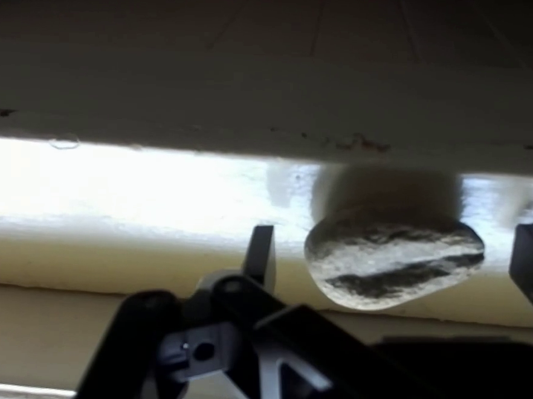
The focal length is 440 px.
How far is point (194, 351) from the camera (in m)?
0.112
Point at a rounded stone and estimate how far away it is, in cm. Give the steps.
Location: (390, 253)
Edge pixels: (310, 272), (474, 231)
Size in the image = √((474 − 310)² + (272 − 231)²) = 169 px
Actual size ≈ 5.6 cm
Depth = focal length × actual size ÷ size in the image = 440 × 5.6 ÷ 169 = 14.6 cm
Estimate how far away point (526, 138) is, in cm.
16.6
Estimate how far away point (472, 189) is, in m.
0.156
